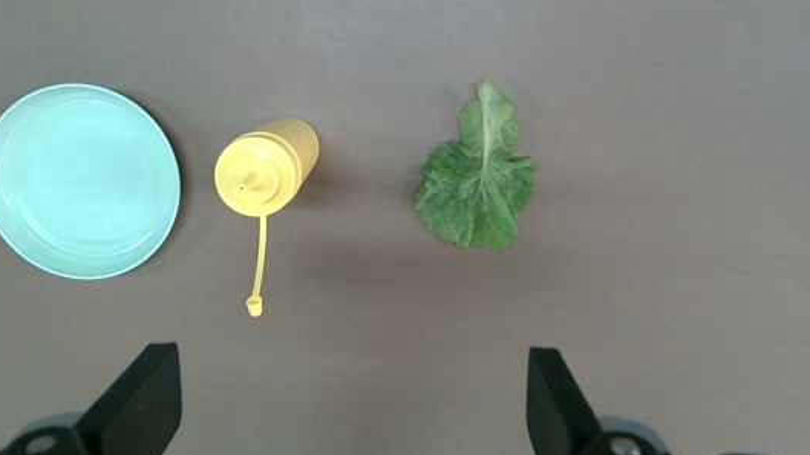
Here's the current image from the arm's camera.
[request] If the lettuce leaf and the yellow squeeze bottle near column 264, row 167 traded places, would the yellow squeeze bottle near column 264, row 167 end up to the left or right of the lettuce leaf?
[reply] right
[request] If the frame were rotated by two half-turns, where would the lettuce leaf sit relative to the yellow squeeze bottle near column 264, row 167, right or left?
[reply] right
